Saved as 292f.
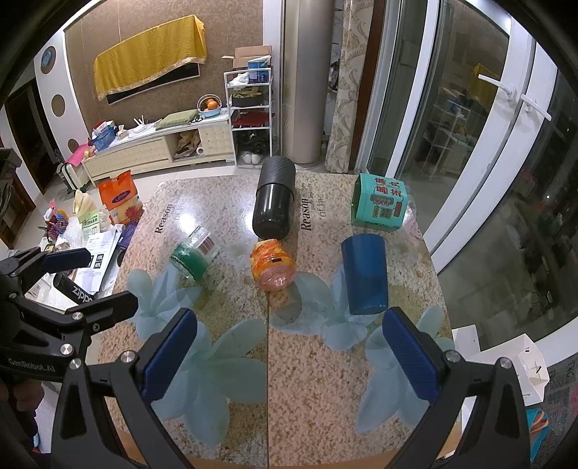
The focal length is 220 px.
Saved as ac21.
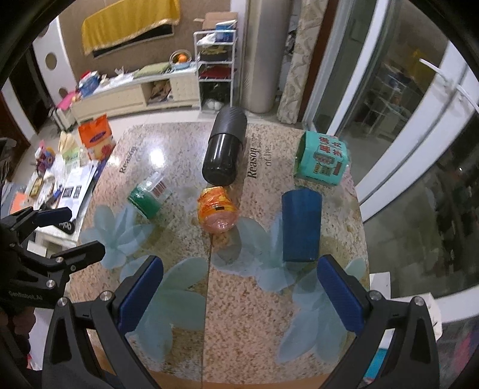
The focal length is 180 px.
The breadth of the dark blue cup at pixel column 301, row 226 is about 2.7 inches.
